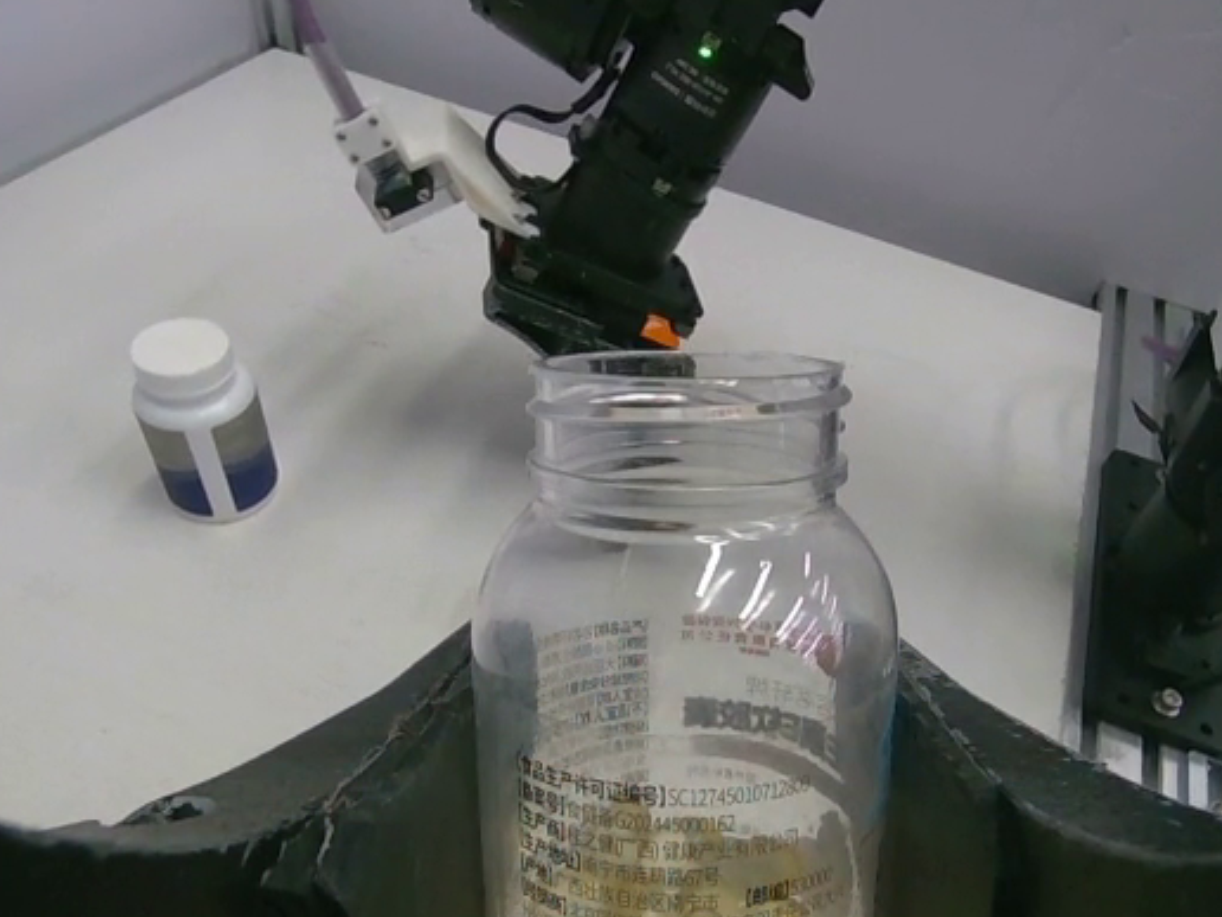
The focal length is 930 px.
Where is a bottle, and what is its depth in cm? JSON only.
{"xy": [687, 612], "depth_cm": 9.3}
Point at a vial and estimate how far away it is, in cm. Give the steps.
Location: (197, 408)
Opposite edges: (165, 323), (241, 517)
Apparent span = √((241 - 165)² + (517 - 323)²) = 208 px
True span ≈ 9.3 cm
Depth = focal length · true span / apparent span = 930 · 9.3 / 208 = 41.6 cm
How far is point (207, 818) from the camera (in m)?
0.070
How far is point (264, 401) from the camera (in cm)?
49.7
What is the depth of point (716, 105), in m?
0.368
